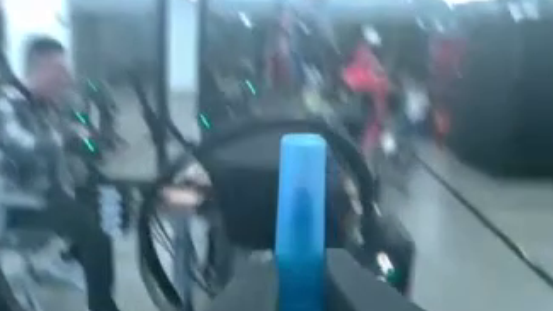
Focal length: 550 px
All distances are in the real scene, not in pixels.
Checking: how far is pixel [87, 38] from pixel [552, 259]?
11 feet
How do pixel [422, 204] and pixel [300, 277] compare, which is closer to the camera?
Pixel [300, 277]
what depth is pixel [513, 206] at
15 feet
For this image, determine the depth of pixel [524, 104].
17 feet
